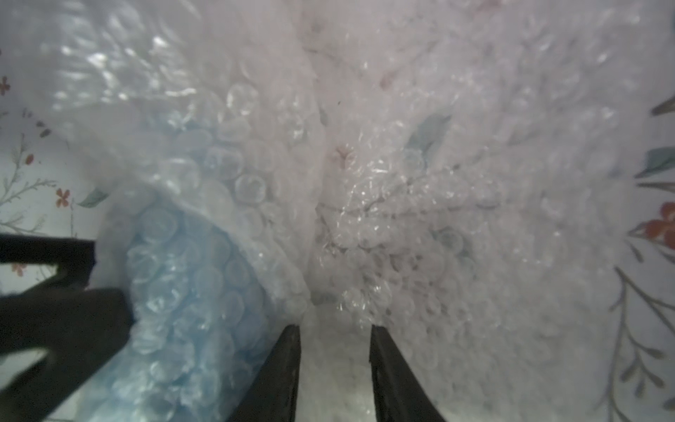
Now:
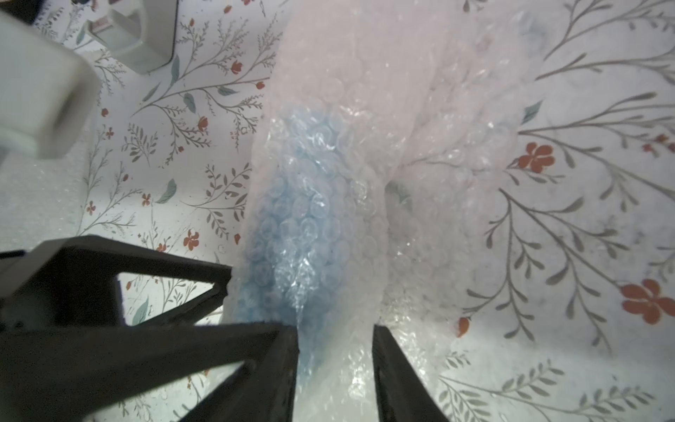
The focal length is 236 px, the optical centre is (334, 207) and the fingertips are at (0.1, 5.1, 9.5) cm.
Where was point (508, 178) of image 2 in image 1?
[627, 250]
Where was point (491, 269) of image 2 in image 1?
[581, 377]
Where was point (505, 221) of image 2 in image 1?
[614, 312]
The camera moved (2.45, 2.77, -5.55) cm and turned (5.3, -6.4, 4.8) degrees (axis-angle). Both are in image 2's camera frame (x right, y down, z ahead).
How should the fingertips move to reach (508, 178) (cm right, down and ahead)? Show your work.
Same point in image 1: (627, 250)
Lens distortion: small
Corrected for the turn = (627, 250) rotated by (-5.3, 6.4, -4.8) degrees = (716, 252)
Parallax in x = 716 - 508 = 208 px
Pixels from centre = 716 - 334 = 382 px
Depth = (focal length × move right - pixels from centre × move ahead) / parallax = (236 × 2.45 - 382 × (-5.55)) / 208 = (578.2 - (-2120.1)) / 208 = 2698.3 / 208 = 13.0 cm
Right of the camera = (x - centre x) × depth / focal length = (508 - 334) × 13.0 / 236 = 9.6 cm
Down from the camera = (y - centre y) × depth / focal length = (178 - 207) × 13.0 / 236 = -1.6 cm
Offset = (right, down, depth) - fingertips = (9.6, -1.6, 13.0) - (0.1, 5.1, 9.5) = (9.5, -6.7, 3.5) cm
Is that point where the fingertips would close? no
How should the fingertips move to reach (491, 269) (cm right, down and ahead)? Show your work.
Same point in image 1: (581, 377)
Lens distortion: small
Corrected for the turn = (581, 377) rotated by (-5.3, 6.4, -4.8) degrees = (687, 414)
Parallax in x = 687 - 491 = 196 px
Pixels from centre = 687 - 334 = 353 px
Depth = (focal length × move right - pixels from centre × move ahead) / parallax = (236 × 2.45 - 353 × (-5.55)) / 196 = (578.2 - (-1959.15)) / 196 = 2537.35 / 196 = 12.9 cm
Right of the camera ≈ 8.6 cm
Down from the camera ≈ 3.2 cm
Offset = (right, down, depth) - fingertips = (8.6, 3.2, 12.9) - (0.1, 5.1, 9.5) = (8.5, -1.9, 3.4) cm
Is that point where the fingertips would close? no
